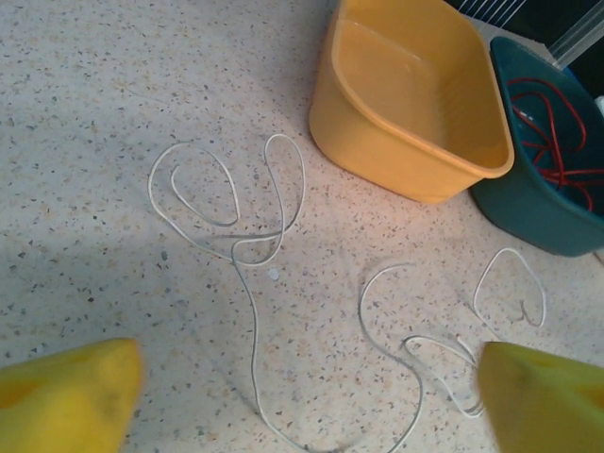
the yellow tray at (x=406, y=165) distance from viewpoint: 0.26 m.
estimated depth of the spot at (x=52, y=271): 0.17 m.
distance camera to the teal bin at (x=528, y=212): 0.31 m.
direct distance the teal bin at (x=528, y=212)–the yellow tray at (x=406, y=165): 0.13 m.
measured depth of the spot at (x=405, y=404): 0.22 m.
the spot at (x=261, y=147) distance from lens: 0.27 m.
